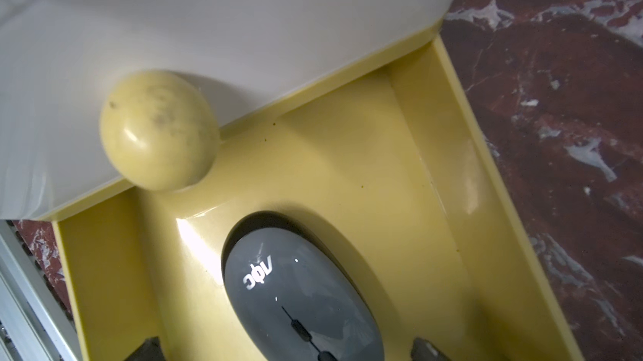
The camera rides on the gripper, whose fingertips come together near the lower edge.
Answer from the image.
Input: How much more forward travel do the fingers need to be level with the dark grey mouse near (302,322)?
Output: Around 28 millimetres
